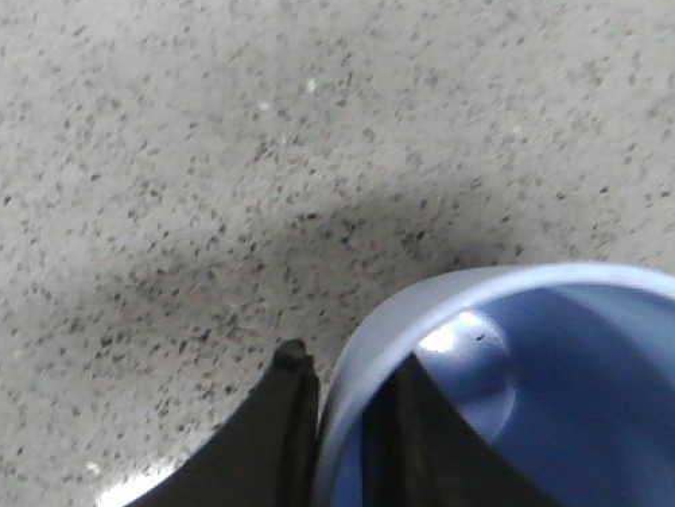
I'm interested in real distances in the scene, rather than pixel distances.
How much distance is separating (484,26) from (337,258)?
3.41 inches

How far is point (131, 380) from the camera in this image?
0.196 metres

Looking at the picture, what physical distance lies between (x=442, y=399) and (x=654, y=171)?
14.4cm

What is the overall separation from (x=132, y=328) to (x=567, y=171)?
5.55 inches

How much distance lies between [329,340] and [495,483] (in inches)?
4.86

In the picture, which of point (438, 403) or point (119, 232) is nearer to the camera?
point (438, 403)

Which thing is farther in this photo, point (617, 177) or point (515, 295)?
point (617, 177)

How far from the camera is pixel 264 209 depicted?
0.201 metres

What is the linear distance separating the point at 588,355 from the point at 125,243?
0.132 meters

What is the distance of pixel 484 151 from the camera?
205 mm

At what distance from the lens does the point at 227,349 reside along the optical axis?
0.198m

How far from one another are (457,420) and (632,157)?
5.77 inches

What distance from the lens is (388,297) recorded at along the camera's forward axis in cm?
20.1

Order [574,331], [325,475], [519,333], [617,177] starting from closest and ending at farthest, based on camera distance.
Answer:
[325,475] → [574,331] → [519,333] → [617,177]

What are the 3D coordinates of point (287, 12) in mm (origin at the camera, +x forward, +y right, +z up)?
(205, -15, 75)

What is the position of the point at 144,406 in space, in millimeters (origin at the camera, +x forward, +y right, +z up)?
(196, -56, -45)

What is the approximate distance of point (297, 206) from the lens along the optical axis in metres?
0.201

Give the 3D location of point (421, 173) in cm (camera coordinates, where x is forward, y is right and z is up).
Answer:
(20.4, 2.6, 2.5)

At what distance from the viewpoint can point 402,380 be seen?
0.340 ft

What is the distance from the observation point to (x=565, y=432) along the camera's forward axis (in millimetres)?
169

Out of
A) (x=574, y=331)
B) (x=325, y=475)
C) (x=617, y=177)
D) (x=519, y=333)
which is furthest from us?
(x=617, y=177)

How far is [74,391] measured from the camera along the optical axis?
0.195 metres
